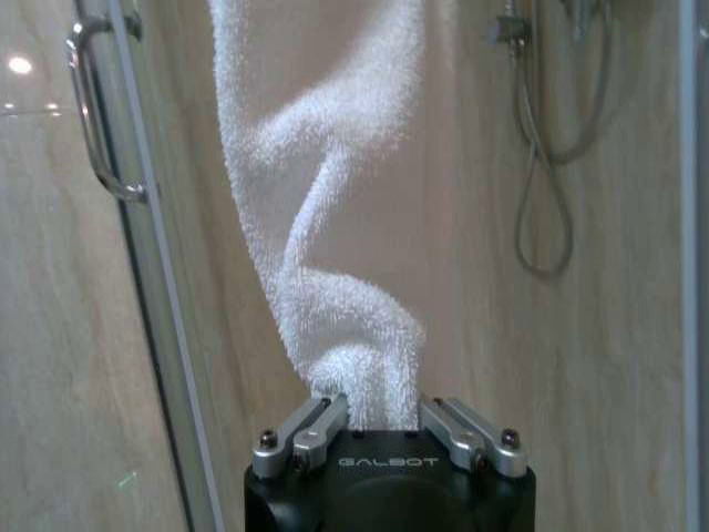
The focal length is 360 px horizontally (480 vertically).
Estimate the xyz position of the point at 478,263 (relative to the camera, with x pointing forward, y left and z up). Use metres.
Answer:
(1.045, -0.347, 0.021)

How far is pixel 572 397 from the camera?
2.843 feet

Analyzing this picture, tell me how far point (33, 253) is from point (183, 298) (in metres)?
0.511

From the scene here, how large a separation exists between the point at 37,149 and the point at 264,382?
1.998 ft

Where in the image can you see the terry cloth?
[334, 223]

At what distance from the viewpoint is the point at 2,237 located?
694 mm

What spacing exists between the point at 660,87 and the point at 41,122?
1.173 meters

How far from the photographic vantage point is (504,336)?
100.3 cm

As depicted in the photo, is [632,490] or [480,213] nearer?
[632,490]

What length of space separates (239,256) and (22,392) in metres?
0.469

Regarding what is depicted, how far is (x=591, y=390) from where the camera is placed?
82.7 centimetres

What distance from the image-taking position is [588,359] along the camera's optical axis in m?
0.821

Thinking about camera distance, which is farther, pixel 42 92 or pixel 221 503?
pixel 42 92

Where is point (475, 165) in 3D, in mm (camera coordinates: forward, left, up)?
(1007, -328, 225)

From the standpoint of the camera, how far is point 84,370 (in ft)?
2.503

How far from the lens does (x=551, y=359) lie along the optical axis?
0.899 metres

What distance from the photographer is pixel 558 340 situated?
2.874 ft

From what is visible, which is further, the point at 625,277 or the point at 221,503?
the point at 625,277
